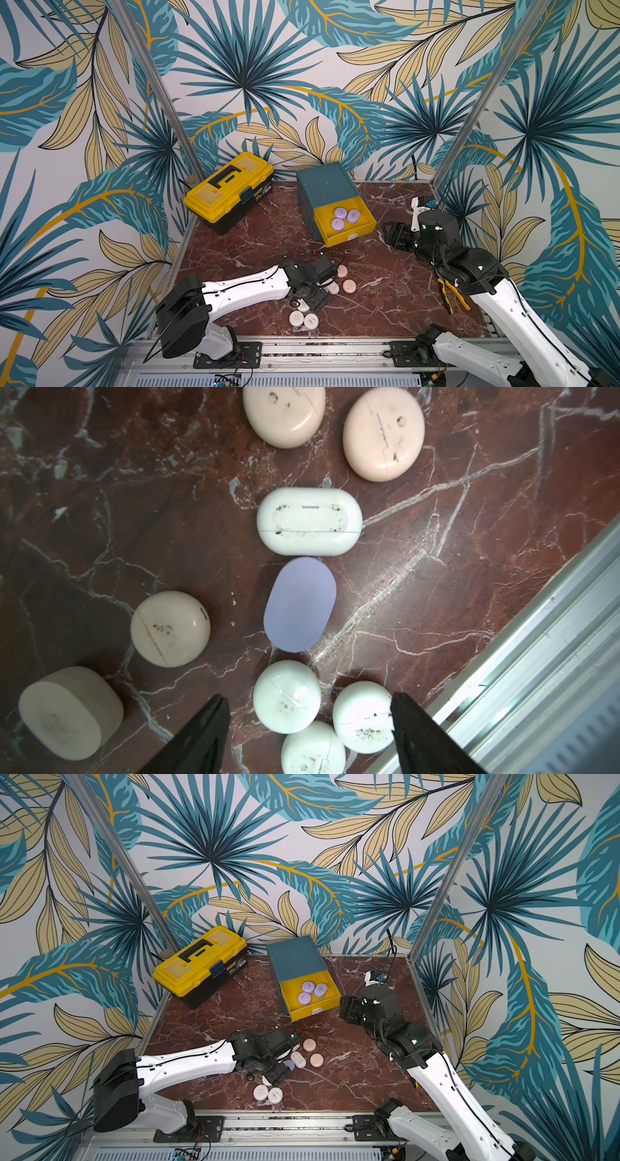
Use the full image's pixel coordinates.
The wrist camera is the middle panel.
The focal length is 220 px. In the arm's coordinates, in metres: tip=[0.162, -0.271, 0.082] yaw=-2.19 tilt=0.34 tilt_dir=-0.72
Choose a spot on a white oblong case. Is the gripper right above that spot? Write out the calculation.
White oblong case: pixel (309, 521)
Spot straight below the gripper: (307, 652)
Gap right in the picture ≈ 0.002 m
Gap up in the picture ≈ 0.079 m
Picture right, in the arm's axes = (cos(yaw), sin(yaw)) = (cos(-2.19), sin(-2.19)) = (-0.580, -0.814)
Picture up, in the arm's axes = (-sin(yaw), cos(yaw)) = (0.814, -0.580)
Move = gap right * picture right + gap up * picture up = 0.002 * (-0.580, -0.814) + 0.079 * (0.814, -0.580) = (0.063, -0.047) m
Target = tip + move = (0.162, -0.271) + (0.063, -0.047) = (0.225, -0.318) m
Distance to move = sqrt(0.063^2 + (-0.047)^2) = 0.079 m
Lined up (within 0.02 m)? 0.079 >= 0.02, so no
